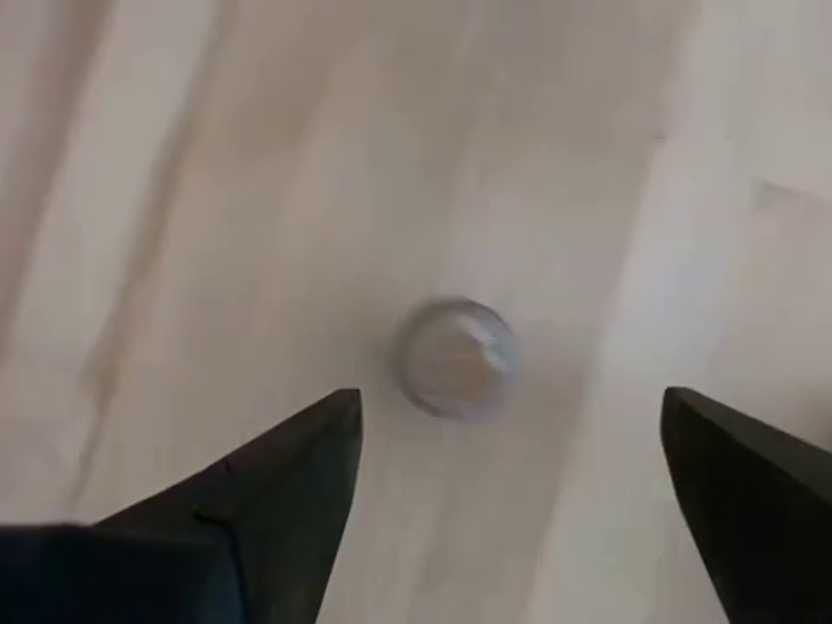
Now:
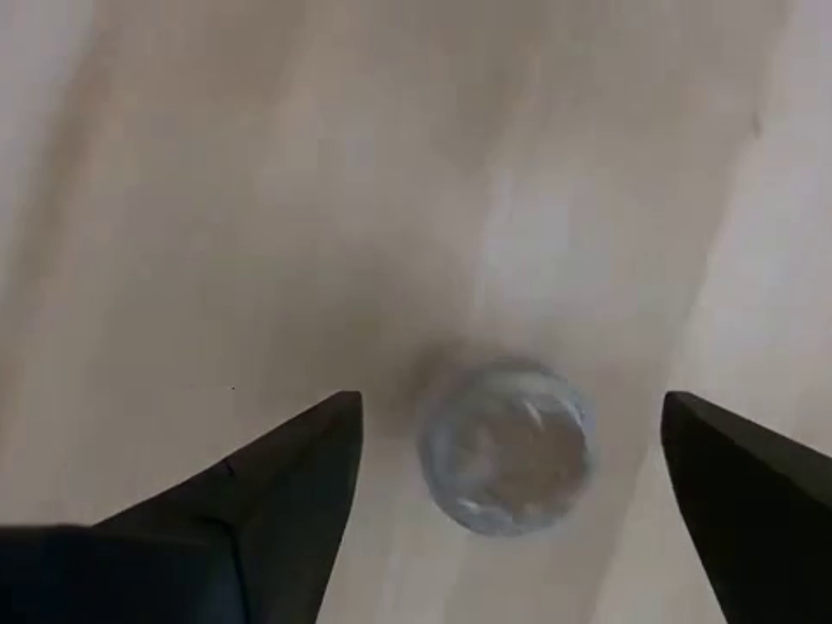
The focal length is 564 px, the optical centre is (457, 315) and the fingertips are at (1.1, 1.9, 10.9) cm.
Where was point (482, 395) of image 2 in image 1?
[442, 323]
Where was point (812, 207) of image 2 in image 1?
[712, 202]
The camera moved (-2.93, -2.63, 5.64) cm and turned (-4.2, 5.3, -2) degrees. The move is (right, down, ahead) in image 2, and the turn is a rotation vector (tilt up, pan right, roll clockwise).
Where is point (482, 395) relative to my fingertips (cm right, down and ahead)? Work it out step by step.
Same point in image 1: (442, 323)
Lens distortion: small
Corrected for the turn = (442, 323) rotated by (4.2, -5.3, 2) degrees = (390, 280)
Parallax in y = 280 - 395 = -115 px
Pixels from centre = 280 - 315 = -35 px
Depth = (focal length * move down - pixels from centre * move ahead) / parallax = (564 * (-2.63) - (-35) * 5.64) / (-115) = (-1483.32 - (-197.4)) / (-115) = -1285.92 / (-115) = 11.2 cm
Right of the camera = (x - centre x) * depth / focal length = (482 - 457) * 11.2 / 564 = 0.5 cm
Down from the camera = (y - centre y) * depth / focal length = (395 - 315) * 11.2 / 564 = 1.6 cm
From the fingertips = (right, down, depth) - fingertips = (0.5, 1.6, 11.2) - (1.1, 1.9, 10.9) = (-0.6, -0.3, 0.3) cm
Between the fingers? yes
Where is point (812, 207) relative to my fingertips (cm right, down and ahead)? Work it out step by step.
Same point in image 1: (712, 202)
Lens distortion: small
Corrected for the turn = (712, 202) rotated by (4.2, -5.3, 2) degrees = (659, 171)
Parallax in x = 659 - 812 = -153 px
Pixels from centre = 659 - 457 = 202 px
Depth = (focal length * move right - pixels from centre * move ahead) / parallax = (564 * (-2.93) - 202 * 5.64) / (-153) = (-1652.52 - 1139.28) / (-153) = -2791.8 / (-153) = 18.2 cm
Right of the camera = (x - centre x) * depth / focal length = (812 - 457) * 18.2 / 564 = 11.5 cm
Down from the camera = (y - centre y) * depth / focal length = (207 - 315) * 18.2 / 564 = -3.5 cm
From the fingertips = (right, down, depth) - fingertips = (11.5, -3.5, 18.2) - (1.1, 1.9, 10.9) = (10.4, -5.4, 7.3) cm
Between the fingers? no
